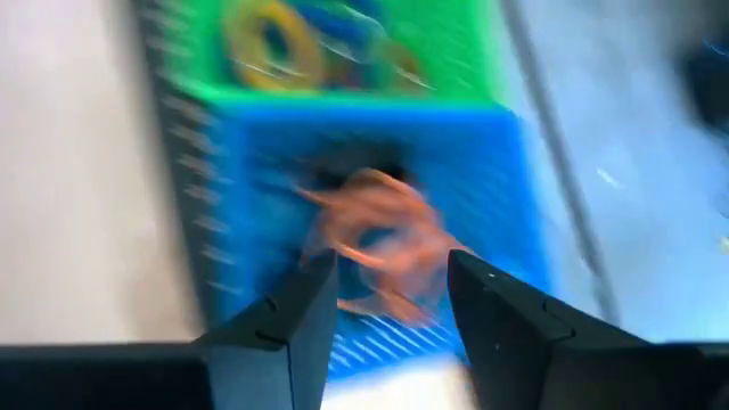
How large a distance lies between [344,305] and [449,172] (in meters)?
0.090

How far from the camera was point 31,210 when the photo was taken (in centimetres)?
28.8

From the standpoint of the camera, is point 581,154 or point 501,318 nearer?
point 501,318

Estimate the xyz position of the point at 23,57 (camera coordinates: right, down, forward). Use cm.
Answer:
(-27.8, -12.0, 30.1)

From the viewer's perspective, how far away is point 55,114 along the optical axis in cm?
30.3

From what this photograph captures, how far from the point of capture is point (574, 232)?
1.835 feet

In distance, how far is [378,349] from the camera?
16.6 centimetres

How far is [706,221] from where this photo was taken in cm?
67.4

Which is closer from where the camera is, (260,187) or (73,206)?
(260,187)

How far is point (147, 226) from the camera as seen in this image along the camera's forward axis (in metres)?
0.314

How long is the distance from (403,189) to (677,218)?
71.5 cm

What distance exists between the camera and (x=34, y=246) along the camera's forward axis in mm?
285

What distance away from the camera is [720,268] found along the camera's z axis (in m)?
0.667

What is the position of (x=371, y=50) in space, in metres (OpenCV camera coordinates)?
(0.005, -0.091, 0.219)

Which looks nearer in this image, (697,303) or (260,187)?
(260,187)

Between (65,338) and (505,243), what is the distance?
1.078 feet

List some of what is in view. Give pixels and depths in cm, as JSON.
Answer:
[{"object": "blue bin", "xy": [252, 171], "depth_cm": 15.7}]

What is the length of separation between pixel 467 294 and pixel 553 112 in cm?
58.2
